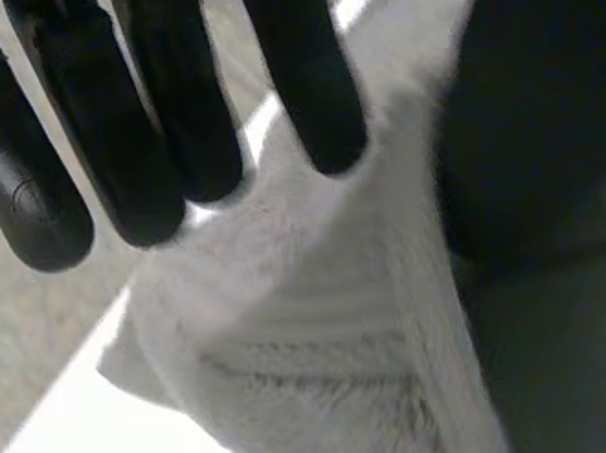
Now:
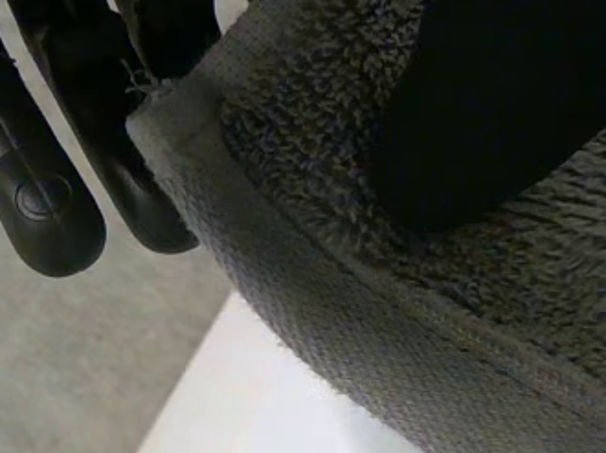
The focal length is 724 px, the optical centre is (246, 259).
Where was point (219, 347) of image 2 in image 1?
[59, 393]
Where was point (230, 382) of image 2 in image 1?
[59, 419]
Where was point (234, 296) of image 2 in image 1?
[79, 353]
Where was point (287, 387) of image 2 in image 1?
[92, 420]
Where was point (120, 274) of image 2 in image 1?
out of view
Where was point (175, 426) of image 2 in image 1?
out of view
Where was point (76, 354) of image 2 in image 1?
out of view
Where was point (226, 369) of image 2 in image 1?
[59, 410]
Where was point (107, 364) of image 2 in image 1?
out of view
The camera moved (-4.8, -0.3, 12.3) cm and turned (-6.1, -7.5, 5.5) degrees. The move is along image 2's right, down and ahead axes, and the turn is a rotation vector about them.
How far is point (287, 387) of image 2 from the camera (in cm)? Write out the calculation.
Same point in image 1: (92, 420)
Lens distortion: small
Without the rotation = (92, 420) rotated by (6.1, 7.5, -5.5) degrees = (203, 348)
Disparity in x = 203 − 287 = -84 px
Pixels from centre = 203 − 246 = -43 px
Depth = (focal length × move right − pixels from centre × move ahead) ÷ disparity = (724 × (-4.8) − (-43) × 12.3) ÷ (-84) = (-3475.2 − (-528.9)) ÷ (-84) = -2946.3 ÷ (-84) = 35.1 cm
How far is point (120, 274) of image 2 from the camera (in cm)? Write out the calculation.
Same point in image 1: out of view, so can't triangulate
Depth ≈ 51.3 cm
